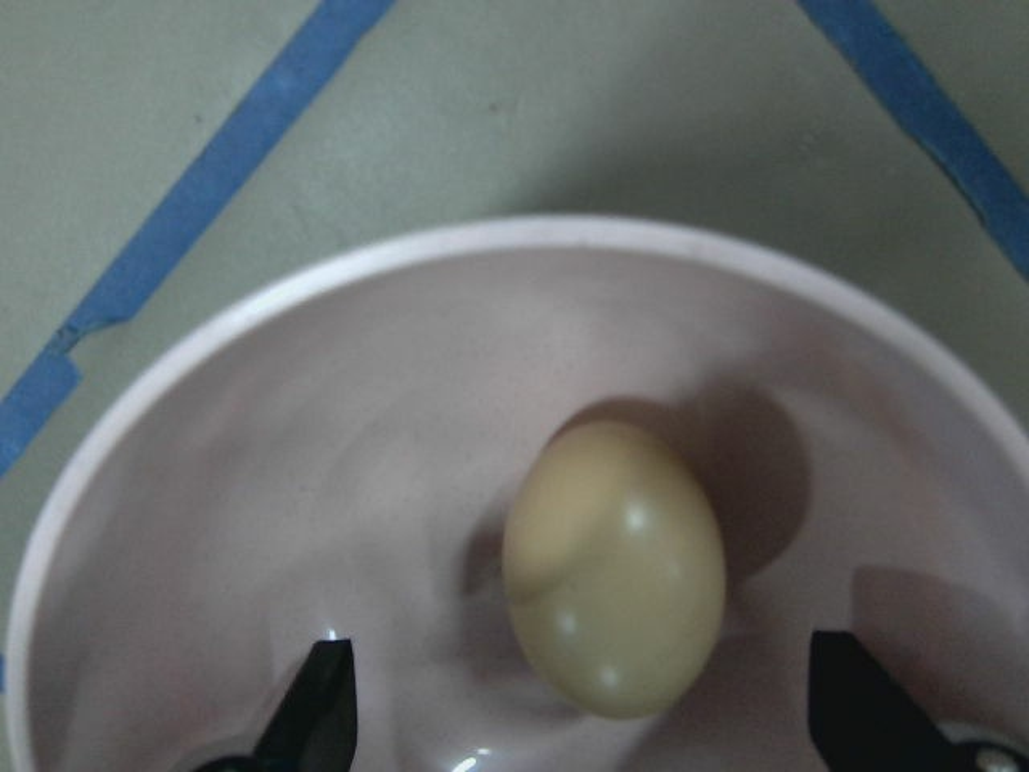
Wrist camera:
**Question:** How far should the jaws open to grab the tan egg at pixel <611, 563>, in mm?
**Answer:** About 42 mm.

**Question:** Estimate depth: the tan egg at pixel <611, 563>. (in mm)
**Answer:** About 134 mm.

